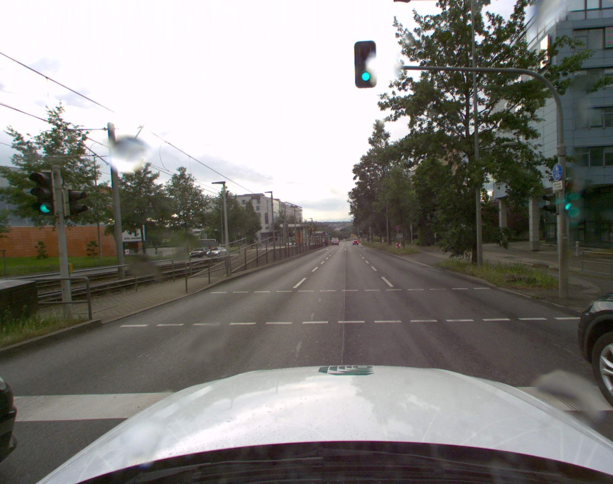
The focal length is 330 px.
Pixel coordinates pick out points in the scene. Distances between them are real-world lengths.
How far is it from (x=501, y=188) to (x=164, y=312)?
16.8 m

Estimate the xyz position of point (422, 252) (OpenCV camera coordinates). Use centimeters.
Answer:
(1254, 112, 3408)

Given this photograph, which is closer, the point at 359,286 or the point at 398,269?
the point at 359,286

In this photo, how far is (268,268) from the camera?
19513 mm

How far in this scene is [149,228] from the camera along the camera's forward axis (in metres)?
43.9

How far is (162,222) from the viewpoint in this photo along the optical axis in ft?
144

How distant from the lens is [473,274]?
12376mm

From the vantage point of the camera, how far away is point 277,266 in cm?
2167

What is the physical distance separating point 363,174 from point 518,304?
121 feet

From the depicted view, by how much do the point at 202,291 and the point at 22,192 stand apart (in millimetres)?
26299

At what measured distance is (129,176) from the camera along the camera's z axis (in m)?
42.3

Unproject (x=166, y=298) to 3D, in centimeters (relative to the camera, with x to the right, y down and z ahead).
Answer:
(-395, 160, 995)

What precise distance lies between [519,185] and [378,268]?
8081 mm

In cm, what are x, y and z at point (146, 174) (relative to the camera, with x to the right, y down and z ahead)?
(-1993, -835, 4415)

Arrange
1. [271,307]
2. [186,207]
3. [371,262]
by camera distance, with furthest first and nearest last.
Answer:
[186,207] → [371,262] → [271,307]

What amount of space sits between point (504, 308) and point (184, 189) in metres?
53.3

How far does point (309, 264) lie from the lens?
22.3 m

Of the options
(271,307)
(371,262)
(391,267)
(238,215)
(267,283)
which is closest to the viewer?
(271,307)

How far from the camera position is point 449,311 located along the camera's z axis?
6.70m

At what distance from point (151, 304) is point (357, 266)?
12.7m

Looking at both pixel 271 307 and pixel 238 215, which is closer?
pixel 271 307

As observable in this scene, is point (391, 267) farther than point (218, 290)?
Yes

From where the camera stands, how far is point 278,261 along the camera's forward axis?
84.1ft
